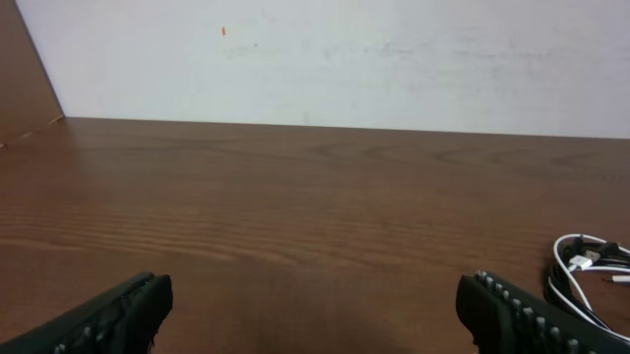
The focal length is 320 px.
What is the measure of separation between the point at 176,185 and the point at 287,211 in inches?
6.60

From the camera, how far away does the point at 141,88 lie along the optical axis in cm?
60.1

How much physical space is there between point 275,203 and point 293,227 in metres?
0.053

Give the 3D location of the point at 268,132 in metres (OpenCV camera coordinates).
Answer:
(-0.091, -0.084, 0.591)

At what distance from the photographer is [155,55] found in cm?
56.8

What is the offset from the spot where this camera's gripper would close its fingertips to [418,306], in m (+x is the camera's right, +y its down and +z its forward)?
(0.091, 0.081, 0.188)

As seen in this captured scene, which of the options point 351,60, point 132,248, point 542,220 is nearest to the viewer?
point 132,248

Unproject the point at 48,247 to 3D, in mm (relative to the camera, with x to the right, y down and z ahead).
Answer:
(-286, 74, 337)

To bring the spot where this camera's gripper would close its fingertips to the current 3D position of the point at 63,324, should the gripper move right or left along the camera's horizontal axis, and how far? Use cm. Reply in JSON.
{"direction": "left", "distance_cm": 4.8}

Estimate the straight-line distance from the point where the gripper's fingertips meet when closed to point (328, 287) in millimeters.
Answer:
216

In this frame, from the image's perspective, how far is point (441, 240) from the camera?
35.4 cm

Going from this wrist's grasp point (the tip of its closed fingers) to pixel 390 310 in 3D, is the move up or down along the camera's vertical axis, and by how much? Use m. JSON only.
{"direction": "down", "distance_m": 0.083}

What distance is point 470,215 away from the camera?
15.47 inches

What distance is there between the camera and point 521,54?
533 mm

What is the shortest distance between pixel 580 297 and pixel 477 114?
1.245 ft

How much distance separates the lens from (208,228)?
36.6cm

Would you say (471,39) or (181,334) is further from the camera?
(471,39)

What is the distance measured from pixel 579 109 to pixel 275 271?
618 millimetres

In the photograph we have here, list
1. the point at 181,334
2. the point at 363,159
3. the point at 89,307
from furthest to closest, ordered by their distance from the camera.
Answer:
1. the point at 363,159
2. the point at 181,334
3. the point at 89,307

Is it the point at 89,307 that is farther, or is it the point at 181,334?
the point at 181,334

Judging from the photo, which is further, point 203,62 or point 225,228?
point 203,62

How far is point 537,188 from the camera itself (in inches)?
17.61

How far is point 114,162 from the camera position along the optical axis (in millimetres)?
490

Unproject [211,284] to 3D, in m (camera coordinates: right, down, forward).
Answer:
(-0.100, 0.101, 0.299)

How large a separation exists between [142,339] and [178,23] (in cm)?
58.0

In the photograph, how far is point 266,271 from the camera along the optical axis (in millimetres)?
314

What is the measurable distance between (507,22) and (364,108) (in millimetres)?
264
